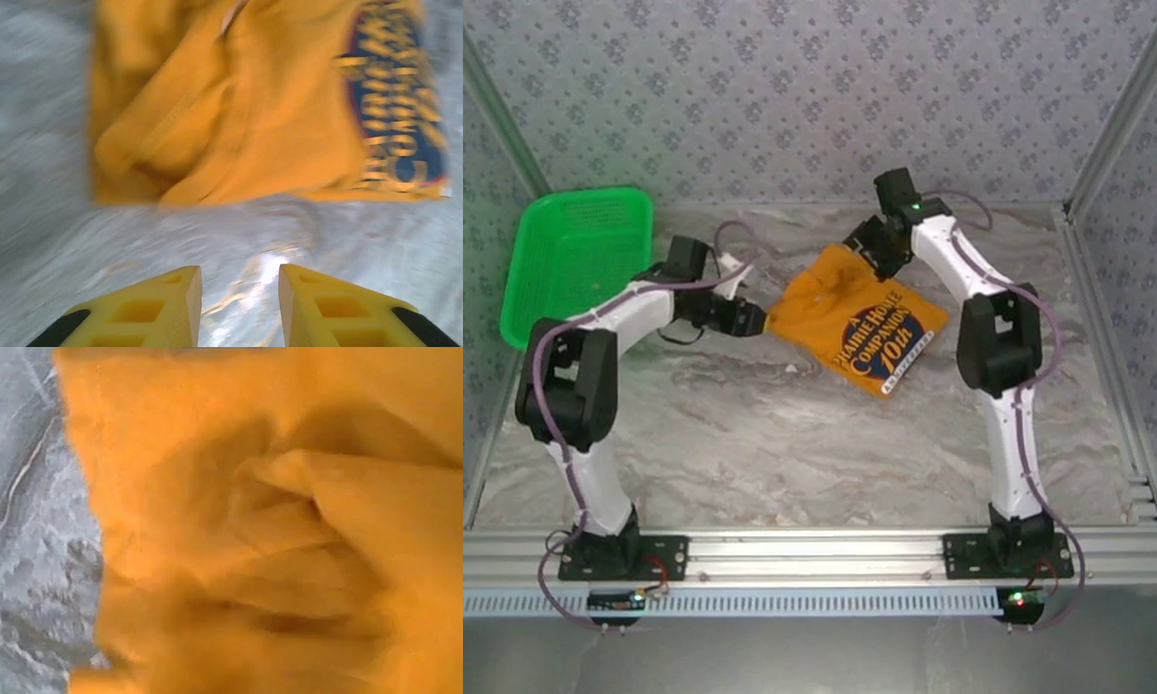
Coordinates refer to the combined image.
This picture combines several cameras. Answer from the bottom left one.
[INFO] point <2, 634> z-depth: 0.27m
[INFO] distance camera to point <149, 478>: 0.17m
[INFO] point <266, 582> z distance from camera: 0.15m
